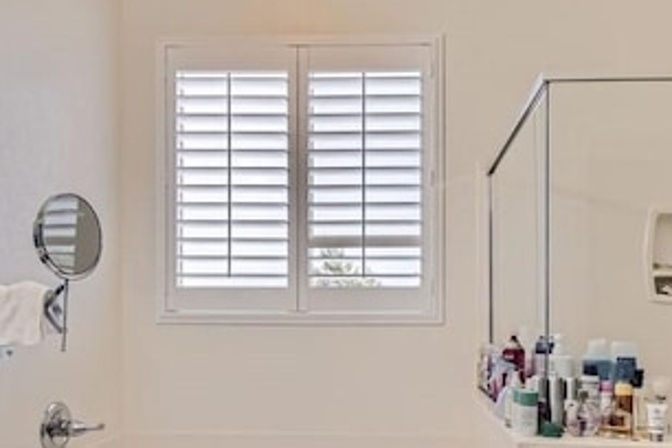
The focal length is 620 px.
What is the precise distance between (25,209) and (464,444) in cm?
173

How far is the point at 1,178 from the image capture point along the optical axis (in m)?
1.90

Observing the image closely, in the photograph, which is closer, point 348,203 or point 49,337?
point 49,337

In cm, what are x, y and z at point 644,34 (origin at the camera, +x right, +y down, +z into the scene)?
(122, -73, 247)

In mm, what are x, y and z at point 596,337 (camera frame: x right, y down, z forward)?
(909, 396, 2048)

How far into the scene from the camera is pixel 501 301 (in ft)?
7.27

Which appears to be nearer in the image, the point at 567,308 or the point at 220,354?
the point at 567,308

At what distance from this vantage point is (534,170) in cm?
190

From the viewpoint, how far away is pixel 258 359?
246 cm

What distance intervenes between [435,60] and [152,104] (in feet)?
3.78

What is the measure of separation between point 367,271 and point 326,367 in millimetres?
422

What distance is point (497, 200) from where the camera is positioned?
2346 millimetres

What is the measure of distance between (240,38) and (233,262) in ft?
2.95

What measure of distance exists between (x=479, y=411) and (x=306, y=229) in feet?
3.23

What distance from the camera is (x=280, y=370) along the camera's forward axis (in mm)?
2441

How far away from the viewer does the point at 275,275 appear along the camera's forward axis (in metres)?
2.50

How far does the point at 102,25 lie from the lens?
256 cm

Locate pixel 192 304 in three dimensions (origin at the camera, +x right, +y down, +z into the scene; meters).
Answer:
(-0.57, 0.34, 2.52)

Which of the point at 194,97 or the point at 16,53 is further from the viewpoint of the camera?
the point at 194,97

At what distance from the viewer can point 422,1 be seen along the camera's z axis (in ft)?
8.49

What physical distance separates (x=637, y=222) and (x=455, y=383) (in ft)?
3.00
